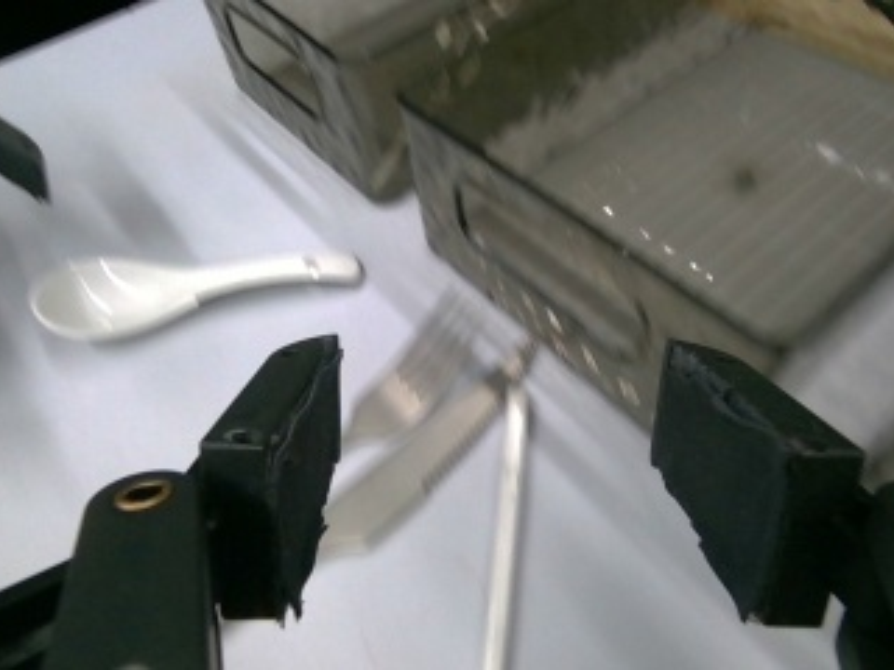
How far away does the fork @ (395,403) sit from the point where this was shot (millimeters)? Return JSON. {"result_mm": 224}
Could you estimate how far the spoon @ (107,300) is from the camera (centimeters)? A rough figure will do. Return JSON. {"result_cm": 26}
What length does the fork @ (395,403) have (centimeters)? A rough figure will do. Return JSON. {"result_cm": 6}
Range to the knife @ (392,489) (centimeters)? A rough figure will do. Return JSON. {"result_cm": 21}
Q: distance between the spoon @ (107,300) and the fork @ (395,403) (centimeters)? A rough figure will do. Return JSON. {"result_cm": 14}
